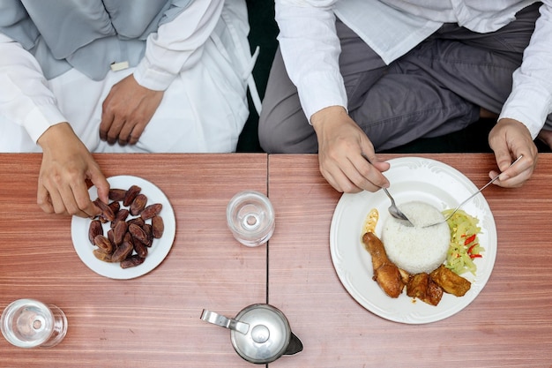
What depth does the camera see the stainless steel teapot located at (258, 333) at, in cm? Depth: 102.0 cm.
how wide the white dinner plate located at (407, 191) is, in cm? Something like 26.7 cm.
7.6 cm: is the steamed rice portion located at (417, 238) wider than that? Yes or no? Yes
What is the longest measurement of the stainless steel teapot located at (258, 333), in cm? 15.5 cm end to end.
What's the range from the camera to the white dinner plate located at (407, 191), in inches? Maybe 46.1 in.
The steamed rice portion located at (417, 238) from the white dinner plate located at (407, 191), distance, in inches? Roughly 3.5 in in a straight line.
